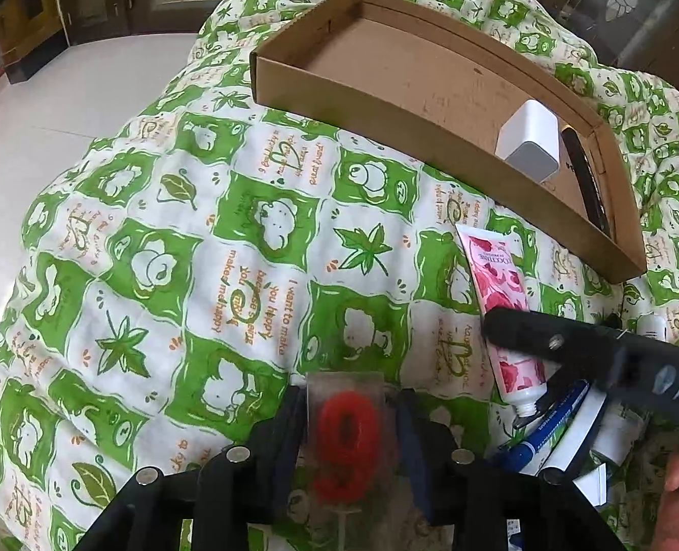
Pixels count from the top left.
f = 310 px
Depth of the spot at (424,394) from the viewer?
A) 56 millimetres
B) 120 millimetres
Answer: B
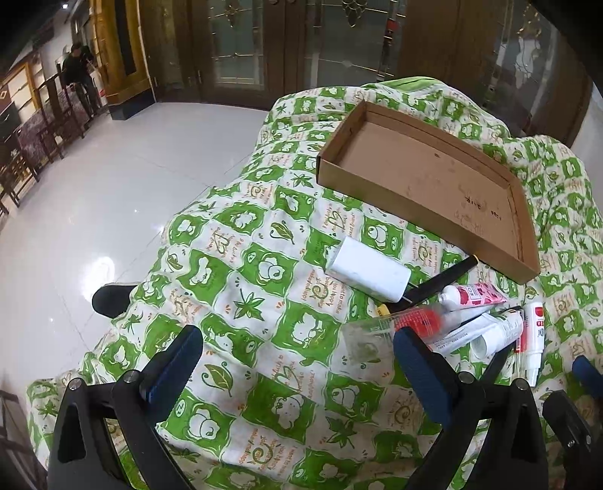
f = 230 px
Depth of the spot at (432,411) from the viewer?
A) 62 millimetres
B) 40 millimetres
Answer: A
